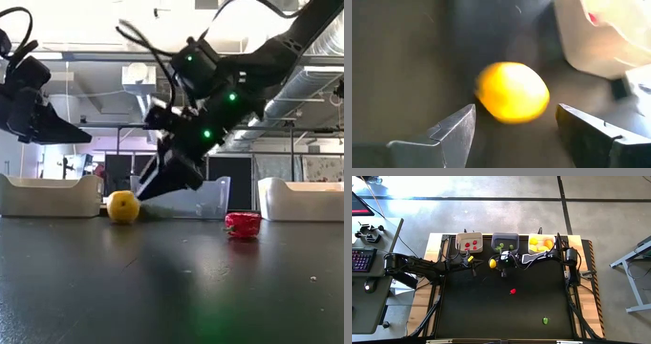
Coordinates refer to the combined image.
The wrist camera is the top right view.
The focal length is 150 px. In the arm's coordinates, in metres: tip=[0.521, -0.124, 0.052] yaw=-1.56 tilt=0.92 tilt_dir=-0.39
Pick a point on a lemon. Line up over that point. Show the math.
Lemon: pixel (511, 92)
Going straight down, the gripper lands at: (515, 111)
Gap right in the picture ≈ -0.006 m
Gap up in the picture ≈ 0.012 m
Picture right, in the arm's axes = (cos(yaw), sin(yaw)) = (cos(-1.56), sin(-1.56)) = (0.011, -1.000)
Picture up, in the arm's axes = (-sin(yaw), cos(yaw)) = (1.000, 0.011)
Move = gap right * picture right + gap up * picture up = -0.006 * (0.011, -1.000) + 0.012 * (1.000, 0.011) = (0.012, 0.006) m
Target = tip + move = (0.521, -0.124) + (0.012, 0.006) = (0.533, -0.118) m
Length of the move = sqrt(0.012^2 + 0.006^2) = 0.013 m
Already lined up (within 0.02 m)? 0.013 < 0.02, so yes
